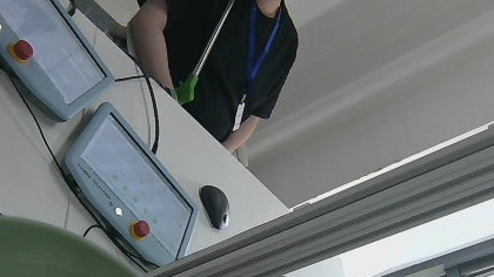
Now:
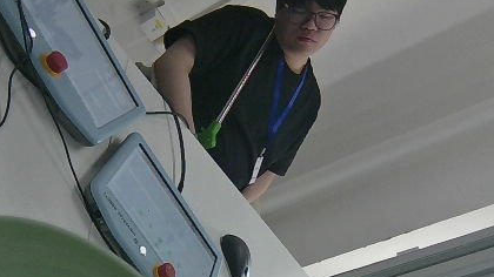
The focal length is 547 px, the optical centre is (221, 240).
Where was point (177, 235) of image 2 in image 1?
[152, 193]
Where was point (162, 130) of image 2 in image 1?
[135, 94]
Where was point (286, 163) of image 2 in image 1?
[269, 106]
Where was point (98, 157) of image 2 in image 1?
[71, 131]
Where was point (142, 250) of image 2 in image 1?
[118, 211]
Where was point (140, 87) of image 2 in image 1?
[109, 56]
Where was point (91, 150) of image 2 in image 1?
[64, 125]
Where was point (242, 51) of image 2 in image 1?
[213, 1]
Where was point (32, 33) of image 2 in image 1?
out of view
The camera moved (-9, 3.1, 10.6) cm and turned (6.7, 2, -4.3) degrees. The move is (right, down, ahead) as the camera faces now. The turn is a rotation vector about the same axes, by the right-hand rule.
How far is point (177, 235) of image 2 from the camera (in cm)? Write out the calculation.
In image 1: (152, 193)
Lens distortion: small
Without the rotation = (152, 193) rotated by (-6.7, -2, 4.3) degrees = (134, 251)
Shift in x = 134 − 177 = -43 px
Pixels from centre = 134 − 221 = -87 px
Depth = (focal length × move right − pixels from centre × move ahead) ÷ shift = (547 × (-9) − (-87) × 10.6) ÷ (-43) = (-4923 − (-922.2)) ÷ (-43) = -4000.8 ÷ (-43) = 93.0 cm
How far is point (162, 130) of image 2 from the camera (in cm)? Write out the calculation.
In image 1: (135, 94)
Lens distortion: small
Without the rotation = (135, 94) rotated by (-6.7, -2, 4.3) degrees = (126, 153)
Shift in x = 126 − 162 = -36 px
Pixels from centre = 126 − 221 = -95 px
Depth = (focal length × move right − pixels from centre × move ahead) ÷ shift = (547 × (-9) − (-95) × 10.6) ÷ (-36) = (-4923 − (-1007)) ÷ (-36) = -3916 ÷ (-36) = 108.8 cm
